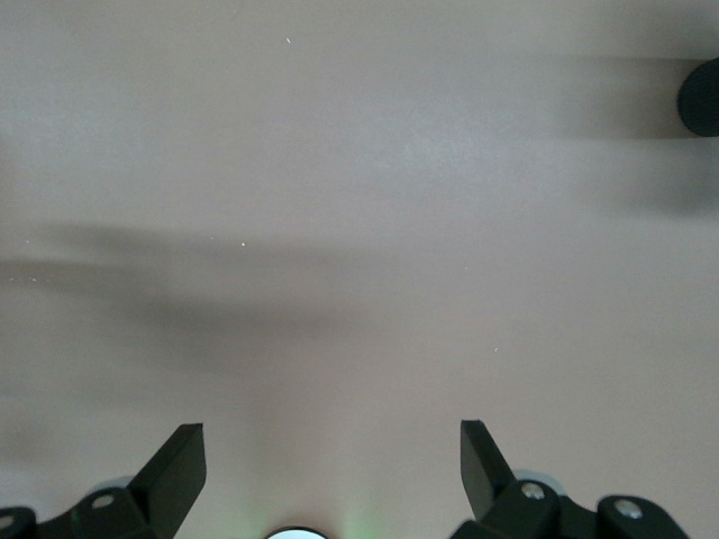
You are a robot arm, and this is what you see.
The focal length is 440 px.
How far is the spot at pixel (293,425) from me, looking through this camera?
I'd say 66.3 centimeters.
What is the direct line distance between the spot at pixel (293,425) and the spot at pixel (426,239)?
approx 34.5 centimeters
Pick the nearer of the spot at pixel (366,442) and the spot at pixel (510,62).
Should be the spot at pixel (510,62).
From this vantage point, how far off is the spot at pixel (426,239)?
Around 60.4 centimeters.
At what distance from the camera does the spot at pixel (529,134) appear?
That's 57.4 centimeters.
What distance is the spot at pixel (75,375) from the camera at?
65.6 centimeters or so.
